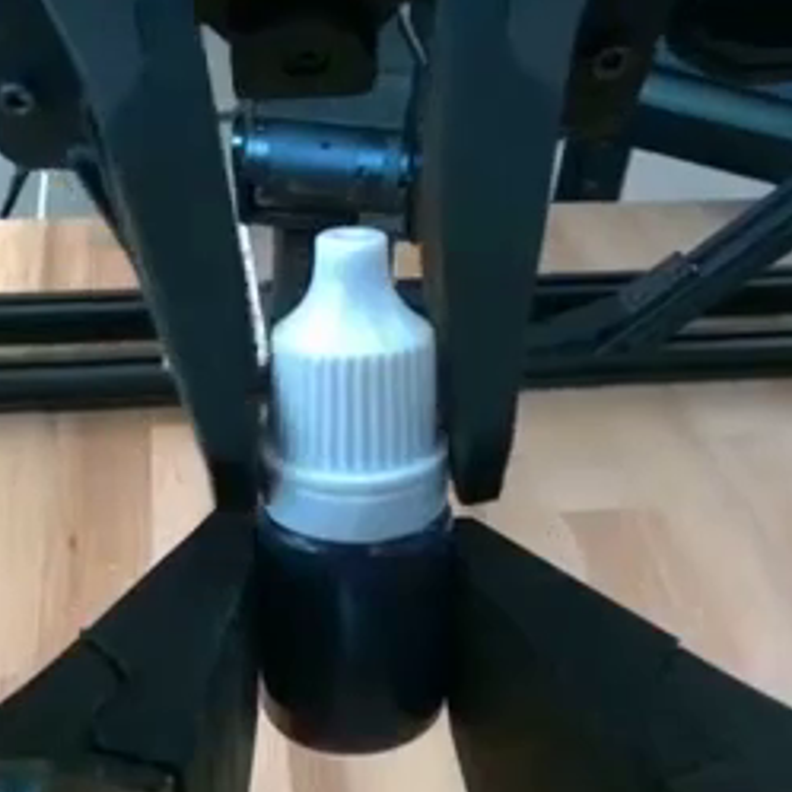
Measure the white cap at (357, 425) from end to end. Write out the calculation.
True size ≈ 2.8 cm
Endpoints: (357, 227), (357, 542)
Size in the image = 542 - 227 = 315 px
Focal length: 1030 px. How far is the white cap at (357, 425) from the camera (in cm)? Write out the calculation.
Distance from the camera = focal length * true size / size in the image = 1030 * 2.8 / 315 = 9.2 cm
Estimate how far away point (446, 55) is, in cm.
9.8
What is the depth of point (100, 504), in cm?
43.8
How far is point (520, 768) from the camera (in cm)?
8.0
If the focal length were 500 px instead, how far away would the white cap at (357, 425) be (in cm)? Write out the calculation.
Distance from the camera = focal length * true size / size in the image = 500 * 2.8 / 315 = 4.4 cm
